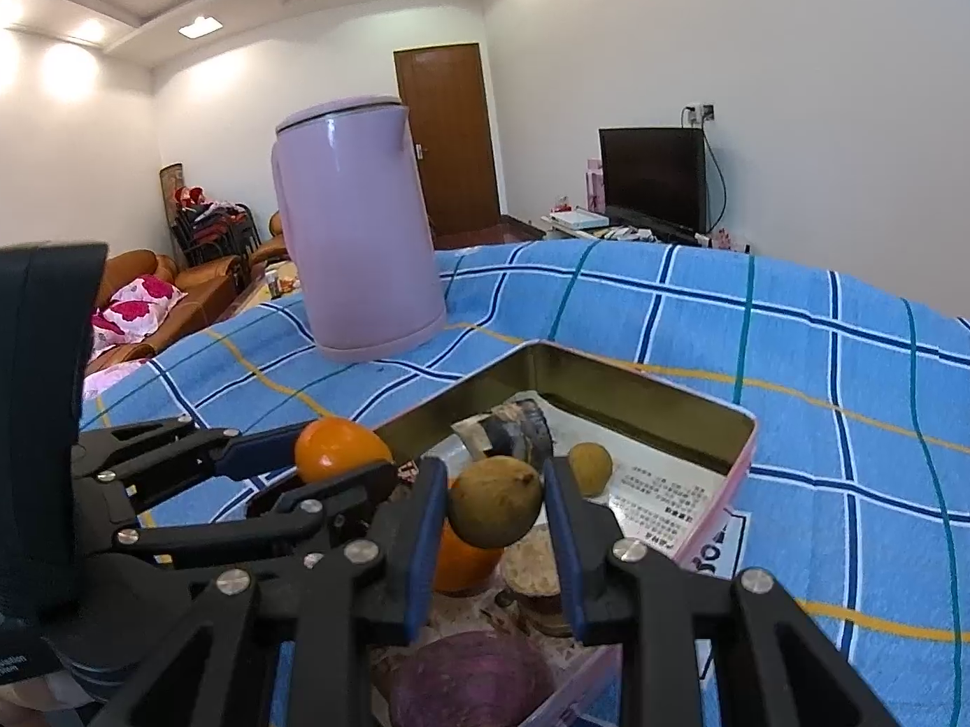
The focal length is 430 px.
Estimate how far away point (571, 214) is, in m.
2.368
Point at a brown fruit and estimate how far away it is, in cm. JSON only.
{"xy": [494, 500], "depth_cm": 11.3}
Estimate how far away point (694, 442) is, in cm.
20.9
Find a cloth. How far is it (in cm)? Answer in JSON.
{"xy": [140, 305], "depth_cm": 189.2}
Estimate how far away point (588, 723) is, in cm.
10.8
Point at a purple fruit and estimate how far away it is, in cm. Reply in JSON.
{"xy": [463, 690], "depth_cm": 8.8}
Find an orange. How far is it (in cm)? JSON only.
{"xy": [331, 447], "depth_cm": 16.0}
